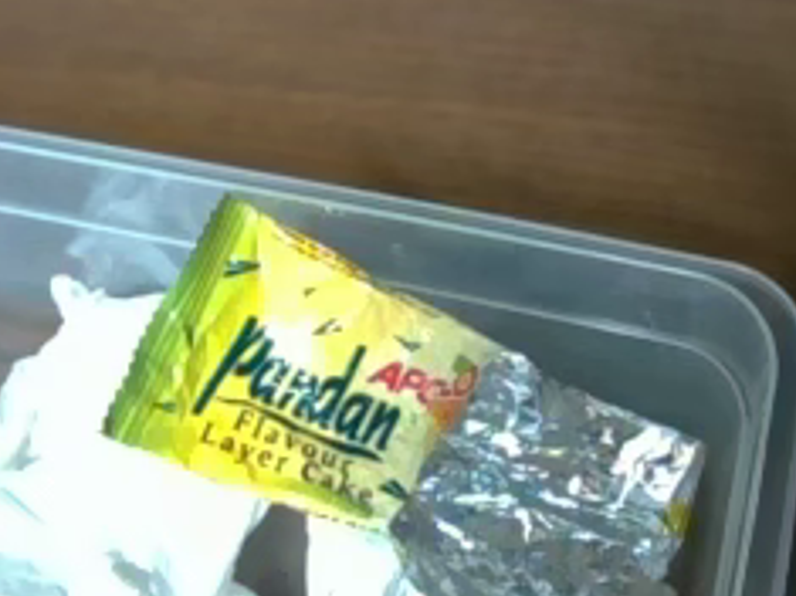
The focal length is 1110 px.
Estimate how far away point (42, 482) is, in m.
0.26
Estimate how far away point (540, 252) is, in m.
0.23
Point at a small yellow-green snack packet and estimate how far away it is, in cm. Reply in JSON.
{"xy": [296, 387], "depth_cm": 24.1}
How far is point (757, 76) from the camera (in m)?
0.35
